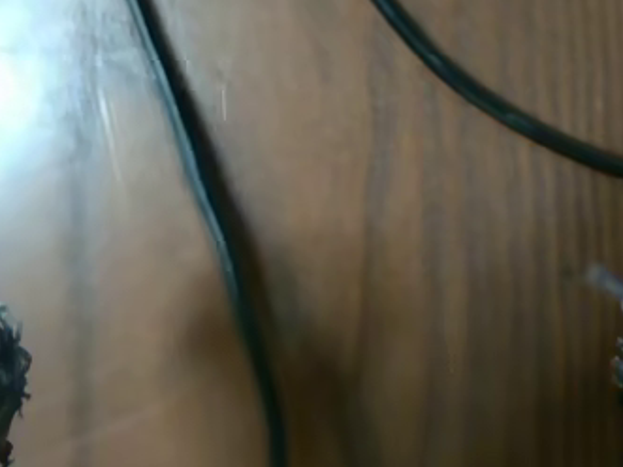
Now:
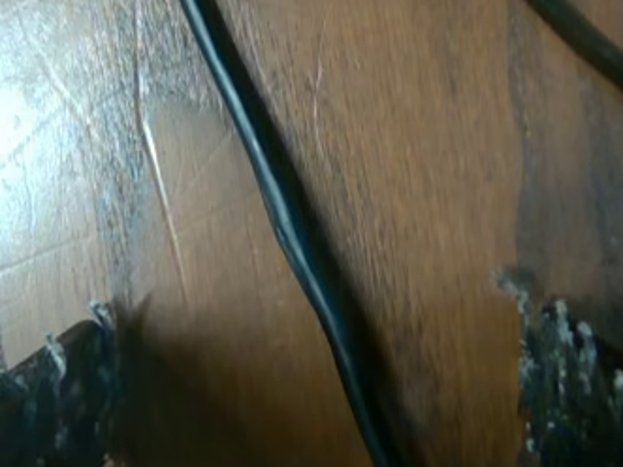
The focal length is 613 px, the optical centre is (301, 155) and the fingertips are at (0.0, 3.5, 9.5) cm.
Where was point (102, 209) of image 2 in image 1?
[66, 150]
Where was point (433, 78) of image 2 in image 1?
[312, 69]
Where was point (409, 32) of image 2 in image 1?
[295, 34]
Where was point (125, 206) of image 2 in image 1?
[82, 148]
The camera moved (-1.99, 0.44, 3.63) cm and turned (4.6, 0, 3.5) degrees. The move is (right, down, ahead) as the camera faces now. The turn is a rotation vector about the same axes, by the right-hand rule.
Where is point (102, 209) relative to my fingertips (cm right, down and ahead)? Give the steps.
Same point in image 1: (66, 150)
Lens distortion: small
Without the rotation = (66, 150) rotated by (-4.6, 0, -3.5) degrees = (67, 214)
Shift in x = 67 - 102 = -35 px
Pixels from centre = 67 - 301 = -234 px
Depth = (focal length * move right - pixels from centre * move ahead) / shift = (613 * (-1.99) - (-234) * 3.63) / (-35) = (-1219.87 - (-849.42)) / (-35) = -370.45 / (-35) = 10.6 cm
Right of the camera = (x - centre x) * depth / focal length = (102 - 301) * 10.6 / 613 = -3.4 cm
Down from the camera = (y - centre y) * depth / focal length = (209 - 155) * 10.6 / 613 = 0.9 cm
From the fingertips = (right, down, depth) - fingertips = (-3.4, 0.9, 10.6) - (0.0, 3.5, 9.5) = (-3.4, -2.6, 1.1) cm
Between the fingers? no
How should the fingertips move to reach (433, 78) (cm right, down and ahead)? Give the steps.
Same point in image 1: (312, 69)
Lens distortion: small
Without the rotation = (312, 69) rotated by (-4.6, 0, -3.5) degrees = (308, 118)
Shift in x = 308 - 433 = -125 px
Pixels from centre = 308 - 301 = 7 px
Depth = (focal length * move right - pixels from centre * move ahead) / shift = (613 * (-1.99) - 7 * 3.63) / (-125) = (-1219.87 - 25.41) / (-125) = -1245.28 / (-125) = 10.0 cm
Right of the camera = (x - centre x) * depth / focal length = (433 - 301) * 10.0 / 613 = 2.2 cm
Down from the camera = (y - centre y) * depth / focal length = (78 - 155) * 10.0 / 613 = -1.3 cm
From the fingertips = (right, down, depth) - fingertips = (2.2, -1.3, 10.0) - (0.0, 3.5, 9.5) = (2.2, -4.8, 0.5) cm
Between the fingers? no
